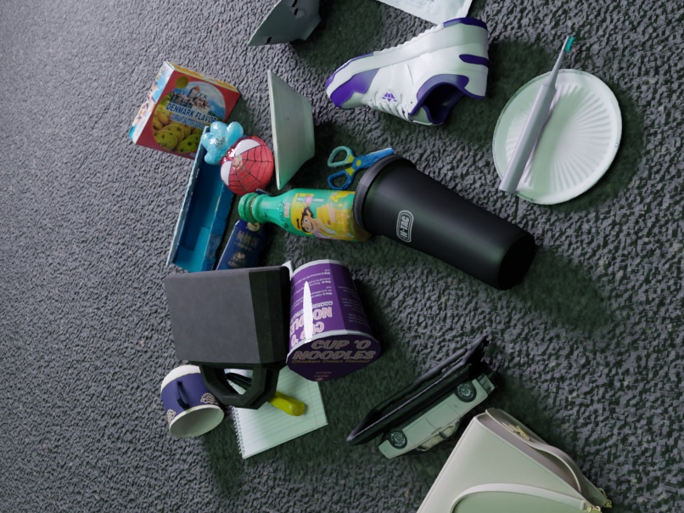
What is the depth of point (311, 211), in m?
1.063
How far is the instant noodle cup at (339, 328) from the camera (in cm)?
103.4
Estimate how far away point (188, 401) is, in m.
1.161
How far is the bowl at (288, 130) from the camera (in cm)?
114.2
